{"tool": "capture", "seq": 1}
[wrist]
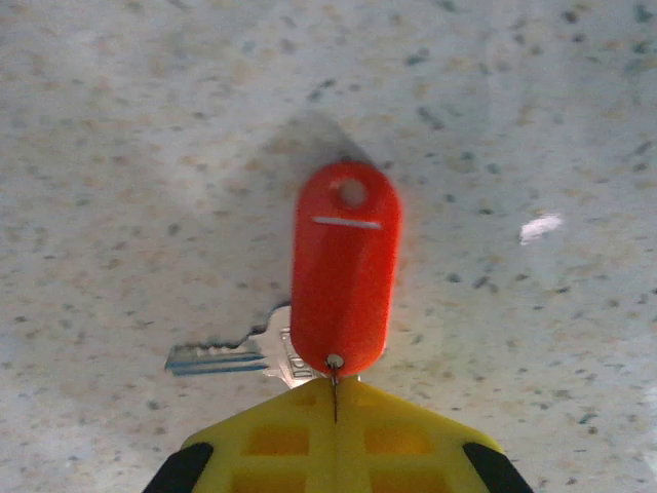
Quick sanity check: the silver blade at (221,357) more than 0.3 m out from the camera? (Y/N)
N

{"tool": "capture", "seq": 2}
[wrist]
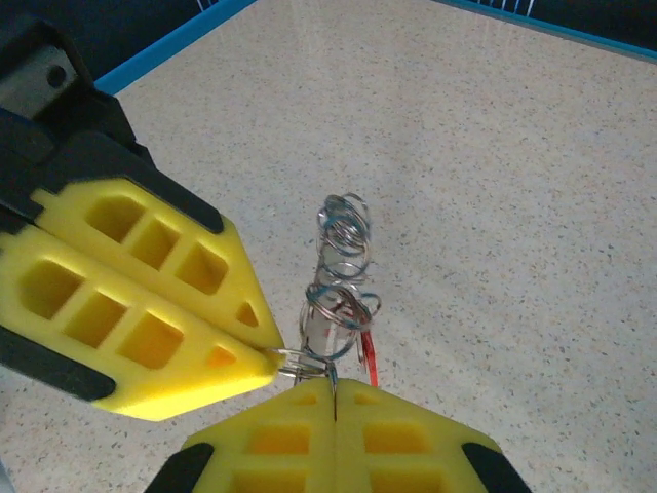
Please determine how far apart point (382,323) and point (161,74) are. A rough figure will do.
0.48 m

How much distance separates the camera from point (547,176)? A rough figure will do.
0.38 m

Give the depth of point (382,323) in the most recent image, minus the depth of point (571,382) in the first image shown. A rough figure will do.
0.24 m

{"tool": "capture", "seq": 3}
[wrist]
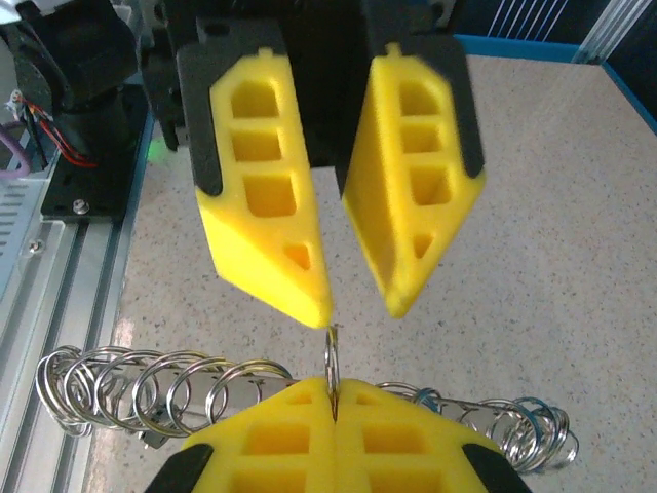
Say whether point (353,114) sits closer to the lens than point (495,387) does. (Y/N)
Y

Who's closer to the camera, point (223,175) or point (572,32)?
Point (223,175)

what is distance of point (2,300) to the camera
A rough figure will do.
0.32 m

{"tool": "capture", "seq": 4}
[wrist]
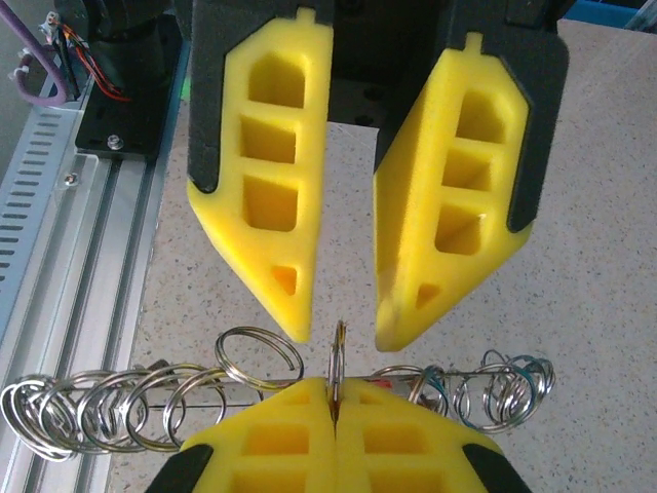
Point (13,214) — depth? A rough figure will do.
0.33 m

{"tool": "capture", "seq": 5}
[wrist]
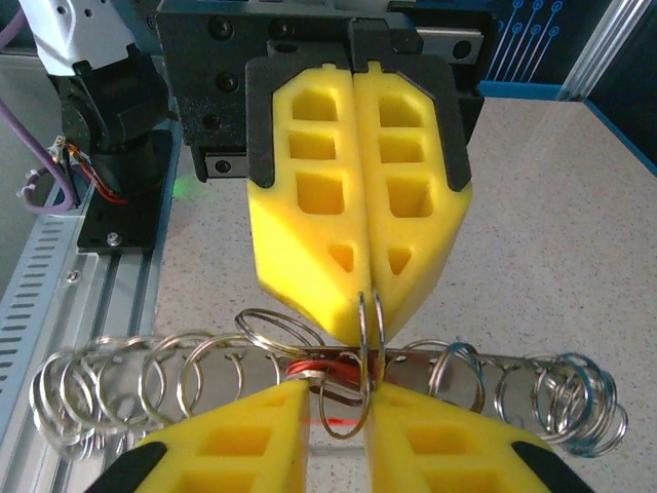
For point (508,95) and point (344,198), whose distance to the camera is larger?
Point (508,95)

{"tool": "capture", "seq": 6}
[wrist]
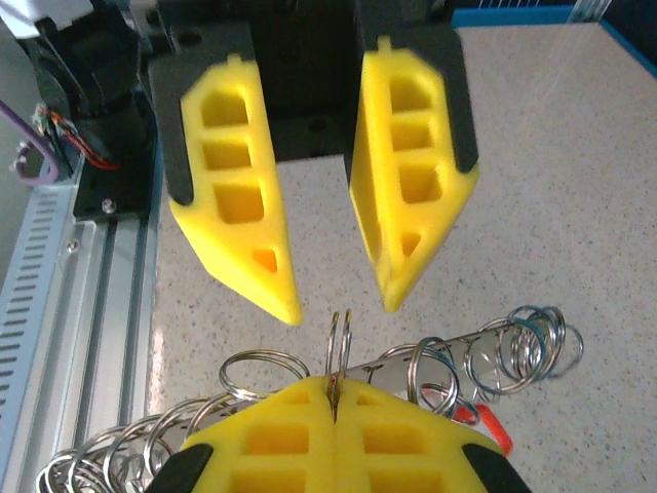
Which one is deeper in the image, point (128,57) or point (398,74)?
Point (128,57)

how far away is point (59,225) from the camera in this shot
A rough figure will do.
0.39 m

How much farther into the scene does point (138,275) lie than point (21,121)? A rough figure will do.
0.08 m

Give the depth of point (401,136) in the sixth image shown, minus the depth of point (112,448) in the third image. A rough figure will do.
-0.17 m

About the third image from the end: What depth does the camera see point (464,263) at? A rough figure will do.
0.08 m

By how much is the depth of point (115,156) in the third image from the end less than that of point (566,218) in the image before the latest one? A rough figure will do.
0.16 m

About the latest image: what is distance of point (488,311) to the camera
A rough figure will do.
0.36 m

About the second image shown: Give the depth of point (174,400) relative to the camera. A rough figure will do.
0.09 m

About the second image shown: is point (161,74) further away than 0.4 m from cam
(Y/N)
Y

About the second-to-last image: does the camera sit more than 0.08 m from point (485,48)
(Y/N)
Y

